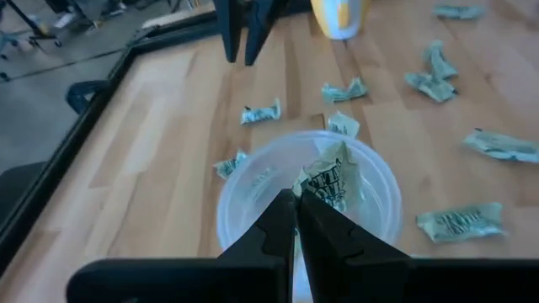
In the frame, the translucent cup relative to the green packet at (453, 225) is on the left.
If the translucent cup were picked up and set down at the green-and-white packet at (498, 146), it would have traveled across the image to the right.
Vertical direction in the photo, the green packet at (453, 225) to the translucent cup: up.
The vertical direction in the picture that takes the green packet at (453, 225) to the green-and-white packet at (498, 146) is up.
